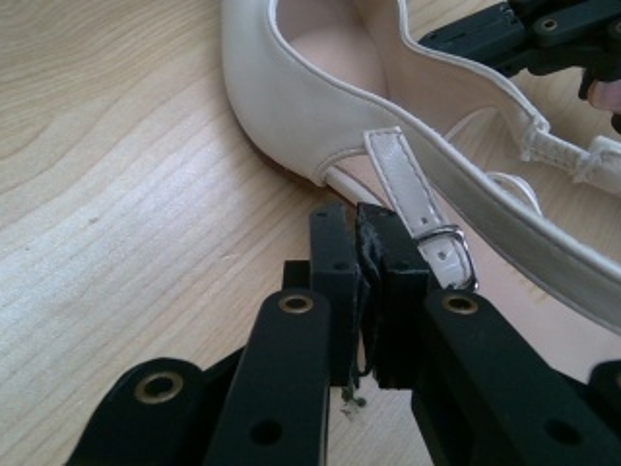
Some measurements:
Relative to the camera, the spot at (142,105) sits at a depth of 154 mm.
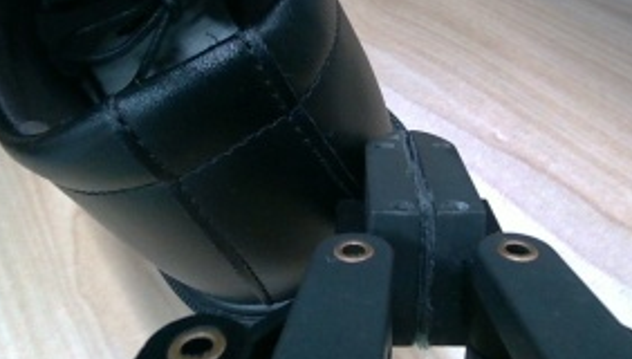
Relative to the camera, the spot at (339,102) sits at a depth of 85 mm.
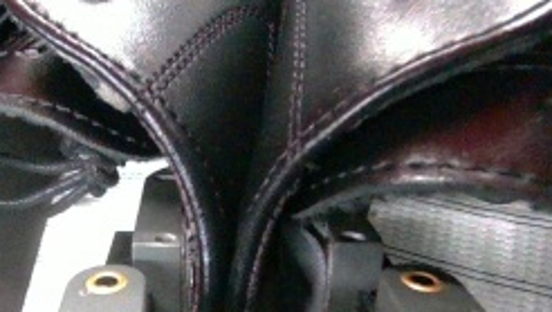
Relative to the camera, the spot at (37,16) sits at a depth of 72 mm.
